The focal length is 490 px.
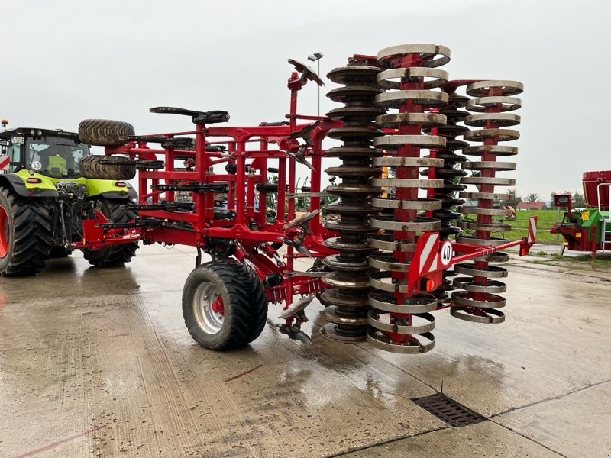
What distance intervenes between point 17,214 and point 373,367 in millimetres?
6060

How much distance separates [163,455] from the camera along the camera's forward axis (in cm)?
275

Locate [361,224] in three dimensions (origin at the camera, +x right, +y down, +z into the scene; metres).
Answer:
(0.42, -0.03, 3.64)

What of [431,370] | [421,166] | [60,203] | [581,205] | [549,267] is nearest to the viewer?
[421,166]

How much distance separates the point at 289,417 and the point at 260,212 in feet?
9.39

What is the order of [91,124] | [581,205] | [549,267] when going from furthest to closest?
[581,205] → [549,267] → [91,124]

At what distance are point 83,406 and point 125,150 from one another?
11.8 feet

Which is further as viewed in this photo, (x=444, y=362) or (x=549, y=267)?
(x=549, y=267)

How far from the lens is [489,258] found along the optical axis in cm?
422

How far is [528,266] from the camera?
10.0 metres

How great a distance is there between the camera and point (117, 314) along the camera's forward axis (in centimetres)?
563

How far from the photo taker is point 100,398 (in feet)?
11.3

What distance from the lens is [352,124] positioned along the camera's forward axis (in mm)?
3648

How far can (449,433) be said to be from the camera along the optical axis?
3.04 metres

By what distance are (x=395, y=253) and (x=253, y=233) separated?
1525mm

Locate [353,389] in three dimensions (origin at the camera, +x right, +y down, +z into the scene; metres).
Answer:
(0.35, 1.20, 3.65)

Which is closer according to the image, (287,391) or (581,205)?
(287,391)

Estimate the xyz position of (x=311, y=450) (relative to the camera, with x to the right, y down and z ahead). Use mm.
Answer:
(33, 1268, 2809)

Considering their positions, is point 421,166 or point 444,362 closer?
point 421,166

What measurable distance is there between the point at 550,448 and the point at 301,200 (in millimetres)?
10497

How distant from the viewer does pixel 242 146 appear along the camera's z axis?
4.61 meters

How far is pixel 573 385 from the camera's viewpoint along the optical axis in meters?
3.80

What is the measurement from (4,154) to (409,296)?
328 inches
